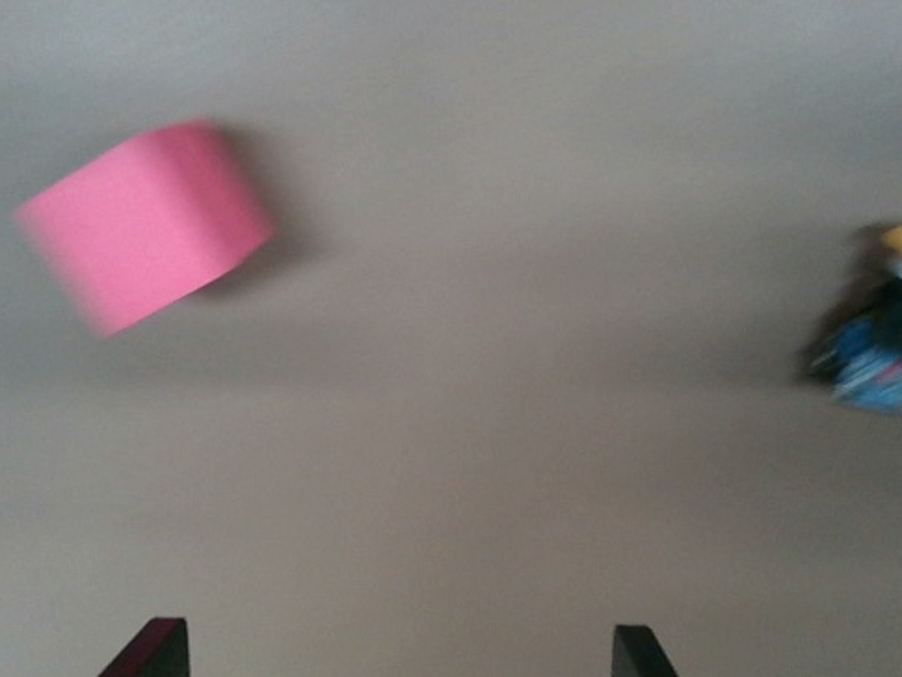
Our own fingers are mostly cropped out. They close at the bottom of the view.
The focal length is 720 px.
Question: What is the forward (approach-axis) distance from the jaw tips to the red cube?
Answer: Approximately 118 millimeters

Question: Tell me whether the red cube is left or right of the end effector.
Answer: Left

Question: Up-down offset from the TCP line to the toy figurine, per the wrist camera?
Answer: Up: 81 millimeters

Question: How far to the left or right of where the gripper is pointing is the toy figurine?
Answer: Right: 206 millimeters

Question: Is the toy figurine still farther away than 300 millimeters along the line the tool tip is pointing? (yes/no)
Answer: No

